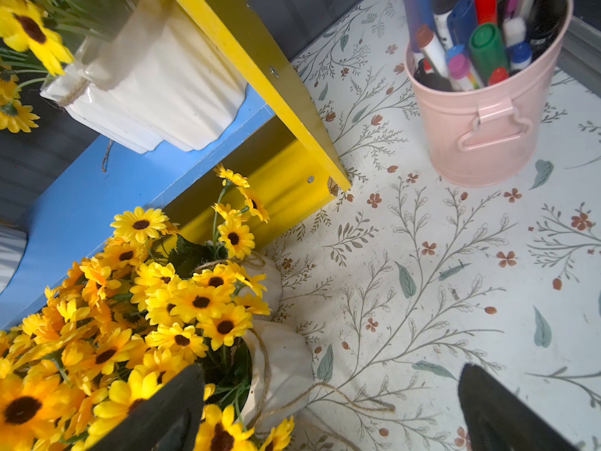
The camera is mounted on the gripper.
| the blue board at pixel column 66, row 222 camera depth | 321 millimetres |
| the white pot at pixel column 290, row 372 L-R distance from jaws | 41 millimetres left |
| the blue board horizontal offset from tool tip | 331 millimetres left |
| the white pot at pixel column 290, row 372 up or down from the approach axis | down |
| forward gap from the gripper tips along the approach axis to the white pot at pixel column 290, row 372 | 94 millimetres |
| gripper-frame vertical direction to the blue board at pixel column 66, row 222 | down |
